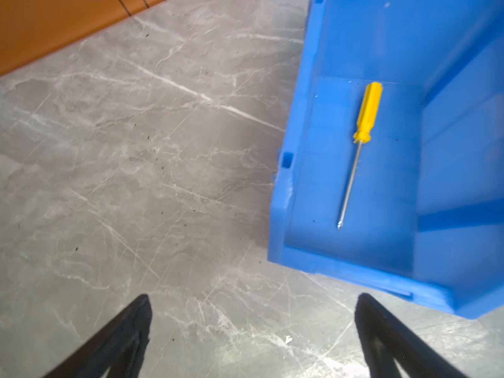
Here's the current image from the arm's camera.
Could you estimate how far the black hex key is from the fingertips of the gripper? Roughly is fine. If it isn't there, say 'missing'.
missing
